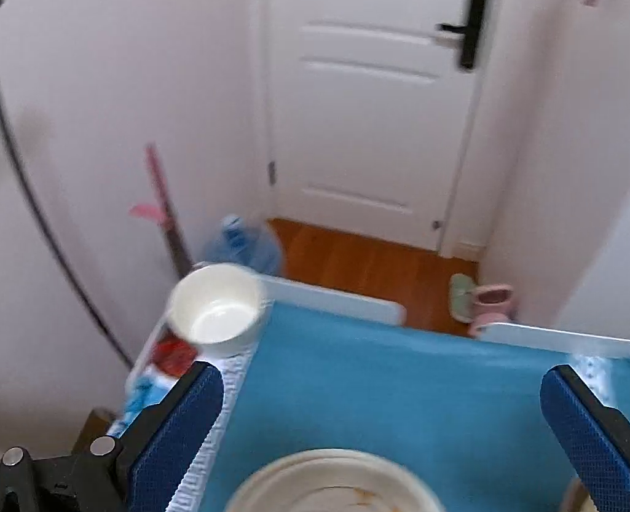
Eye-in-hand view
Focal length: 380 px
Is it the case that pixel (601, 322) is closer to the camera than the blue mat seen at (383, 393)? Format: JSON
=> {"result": false}
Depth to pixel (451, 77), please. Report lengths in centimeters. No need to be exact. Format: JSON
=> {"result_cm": 101}
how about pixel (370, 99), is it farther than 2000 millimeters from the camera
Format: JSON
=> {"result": false}
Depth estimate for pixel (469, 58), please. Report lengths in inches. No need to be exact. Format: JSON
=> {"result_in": 37}
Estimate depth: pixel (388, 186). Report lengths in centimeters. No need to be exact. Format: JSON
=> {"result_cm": 138}
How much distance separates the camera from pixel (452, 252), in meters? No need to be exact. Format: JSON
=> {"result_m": 1.44}
